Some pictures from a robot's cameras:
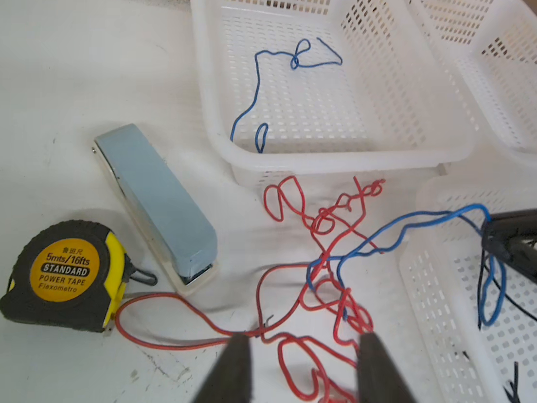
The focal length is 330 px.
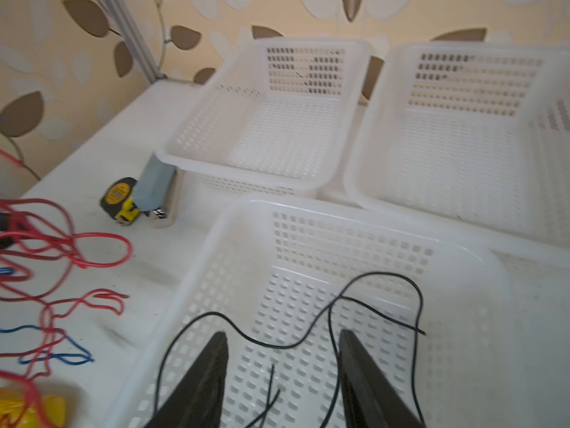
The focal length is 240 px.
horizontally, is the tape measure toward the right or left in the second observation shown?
left

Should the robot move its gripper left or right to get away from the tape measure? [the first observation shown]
right

